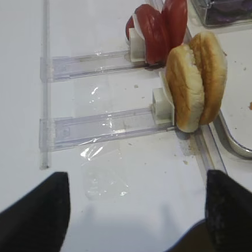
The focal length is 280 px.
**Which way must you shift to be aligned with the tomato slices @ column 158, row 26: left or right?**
Right

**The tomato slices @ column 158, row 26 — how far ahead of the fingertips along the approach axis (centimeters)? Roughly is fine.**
26 centimeters

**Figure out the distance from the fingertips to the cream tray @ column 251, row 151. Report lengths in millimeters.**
205 millimeters

